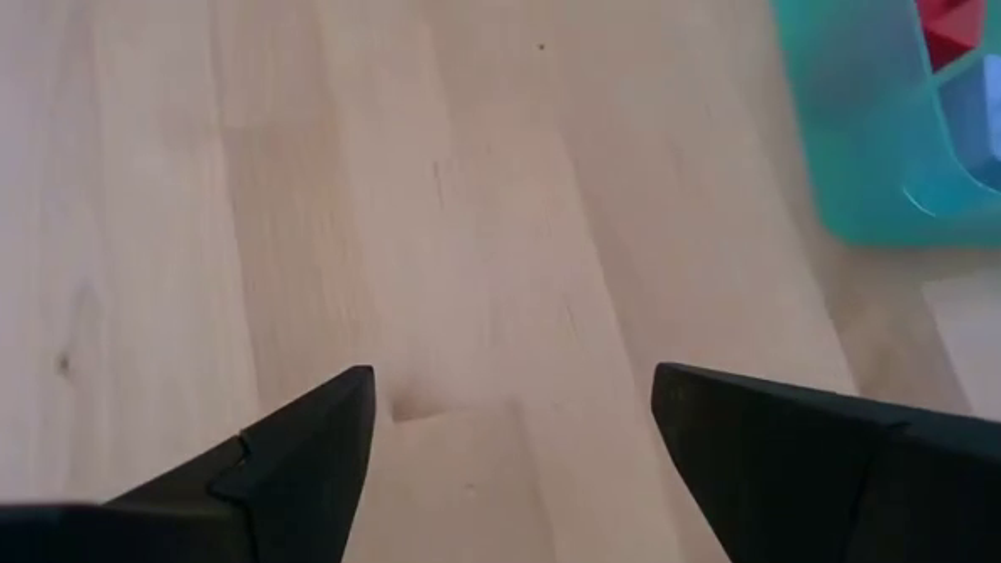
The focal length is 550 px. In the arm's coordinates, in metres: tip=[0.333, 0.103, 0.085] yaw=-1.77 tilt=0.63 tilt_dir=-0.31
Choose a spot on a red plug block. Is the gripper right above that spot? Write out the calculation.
Red plug block: pixel (949, 36)
Going straight down, the gripper lands at: (477, 417)
Gap right in the image ≈ 0.172 m
Gap up in the image ≈ 0.138 m
Image right, in the arm's axes = (cos(yaw), sin(yaw)) = (cos(-1.77), sin(-1.77)) = (-0.198, -0.980)
Image up, in the arm's axes = (-sin(yaw), cos(yaw)) = (0.980, -0.198)
Move = gap right · image right + gap up · image up = 0.172 · (-0.198, -0.980) + 0.138 · (0.980, -0.198) = (0.101, -0.196) m
Goal = tip + move = (0.333, 0.103) + (0.101, -0.196) = (0.434, -0.093) m
Length of the move = √(0.101² + (-0.196)²) = 0.220 m
Lined up (within 0.02 m)? 0.220 ≥ 0.02, so no
